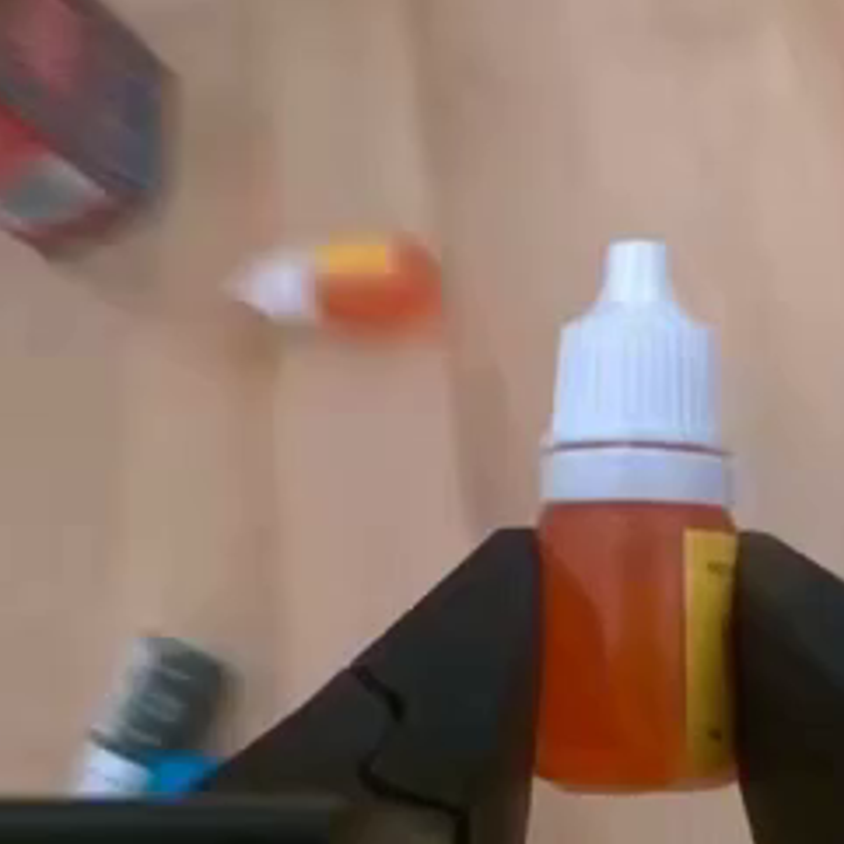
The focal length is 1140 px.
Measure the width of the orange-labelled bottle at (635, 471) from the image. I'd put it at 1.6 cm.
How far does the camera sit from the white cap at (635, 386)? Close to 10.1 cm.
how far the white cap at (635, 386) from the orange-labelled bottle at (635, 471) Straight line: 0.8 cm.
